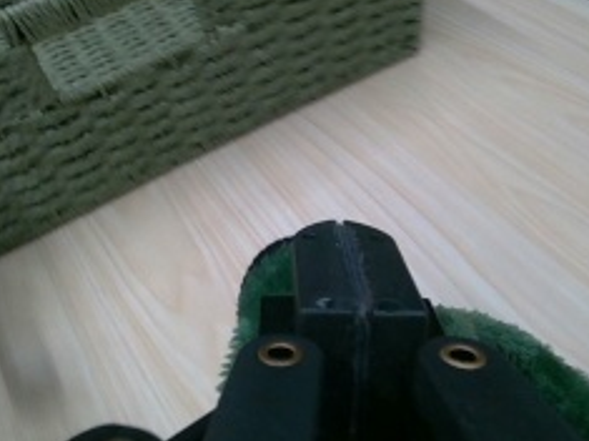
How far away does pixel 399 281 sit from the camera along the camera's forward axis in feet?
0.294

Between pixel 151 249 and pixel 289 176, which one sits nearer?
pixel 151 249

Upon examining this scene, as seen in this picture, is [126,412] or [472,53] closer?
[126,412]

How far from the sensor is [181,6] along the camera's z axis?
0.882 feet

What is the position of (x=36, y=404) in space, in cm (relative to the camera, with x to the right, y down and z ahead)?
(-11.8, 8.4, 24.4)

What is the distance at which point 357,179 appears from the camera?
31.2 cm

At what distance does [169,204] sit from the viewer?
0.313 m

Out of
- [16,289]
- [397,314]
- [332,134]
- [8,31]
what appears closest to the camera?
[397,314]

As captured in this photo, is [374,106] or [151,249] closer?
[151,249]

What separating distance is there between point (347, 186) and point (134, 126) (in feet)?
0.400

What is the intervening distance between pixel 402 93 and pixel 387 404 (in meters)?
0.299

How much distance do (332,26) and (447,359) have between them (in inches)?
11.31

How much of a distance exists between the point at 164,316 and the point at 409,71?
229mm

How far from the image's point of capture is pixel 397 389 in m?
0.082

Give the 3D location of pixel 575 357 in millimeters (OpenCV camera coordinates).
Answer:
(121, 59, 235)

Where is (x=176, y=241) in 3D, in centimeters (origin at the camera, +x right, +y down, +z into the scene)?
(-6.4, 1.2, 29.6)

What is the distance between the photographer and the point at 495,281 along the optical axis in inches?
10.31

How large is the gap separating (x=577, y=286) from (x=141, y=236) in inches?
8.76

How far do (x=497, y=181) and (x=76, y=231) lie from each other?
0.237 metres

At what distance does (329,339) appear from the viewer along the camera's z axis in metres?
0.081

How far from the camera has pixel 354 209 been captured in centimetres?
29.8

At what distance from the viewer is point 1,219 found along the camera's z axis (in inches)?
11.19

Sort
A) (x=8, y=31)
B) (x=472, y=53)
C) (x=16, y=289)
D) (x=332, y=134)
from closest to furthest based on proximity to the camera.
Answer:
(x=8, y=31)
(x=16, y=289)
(x=332, y=134)
(x=472, y=53)
